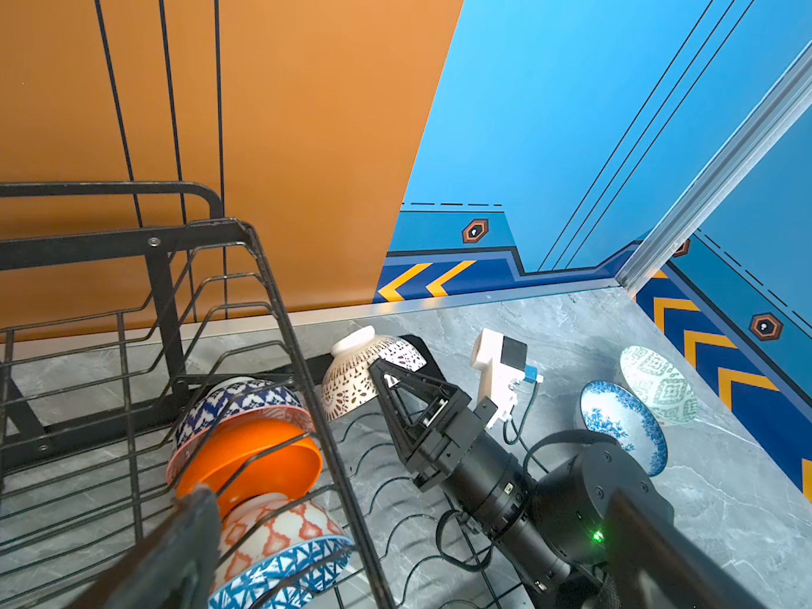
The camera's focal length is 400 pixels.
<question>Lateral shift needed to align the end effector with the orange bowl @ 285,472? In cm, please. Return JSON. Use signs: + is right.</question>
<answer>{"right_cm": -10.5}</answer>
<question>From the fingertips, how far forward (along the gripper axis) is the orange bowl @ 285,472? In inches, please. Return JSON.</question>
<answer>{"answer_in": 6.7}</answer>
